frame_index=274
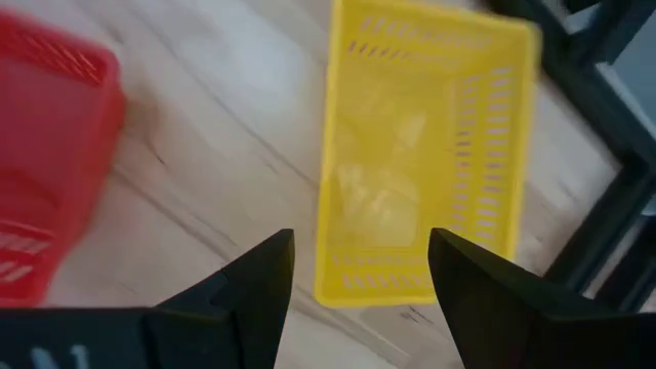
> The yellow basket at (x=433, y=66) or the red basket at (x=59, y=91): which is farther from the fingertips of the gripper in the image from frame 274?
The red basket
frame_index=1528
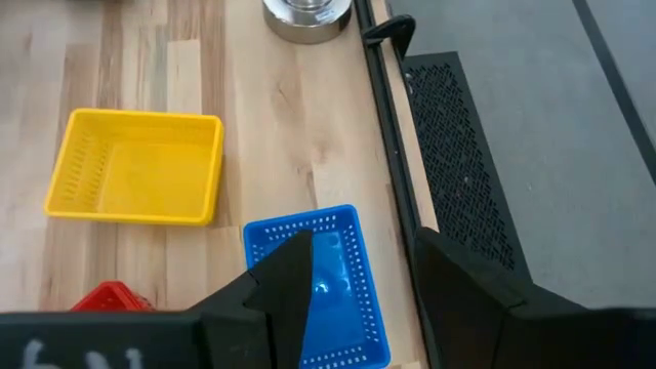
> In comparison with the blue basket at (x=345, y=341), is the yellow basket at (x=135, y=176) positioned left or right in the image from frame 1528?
Left
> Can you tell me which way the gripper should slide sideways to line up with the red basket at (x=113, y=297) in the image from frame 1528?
Left
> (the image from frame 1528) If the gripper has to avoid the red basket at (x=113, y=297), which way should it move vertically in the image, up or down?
Up
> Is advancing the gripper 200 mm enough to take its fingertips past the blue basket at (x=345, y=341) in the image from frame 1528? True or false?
True
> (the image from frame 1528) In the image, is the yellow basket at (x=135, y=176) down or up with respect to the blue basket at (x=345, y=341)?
Up
